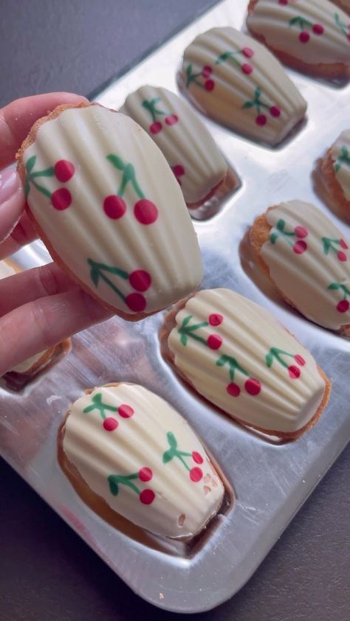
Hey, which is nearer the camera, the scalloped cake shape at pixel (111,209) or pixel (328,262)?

the scalloped cake shape at pixel (111,209)

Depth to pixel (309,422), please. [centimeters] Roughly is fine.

about 39 centimetres

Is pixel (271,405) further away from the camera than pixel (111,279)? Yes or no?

yes

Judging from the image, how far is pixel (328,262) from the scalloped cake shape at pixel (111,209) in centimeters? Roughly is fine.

about 13 centimetres

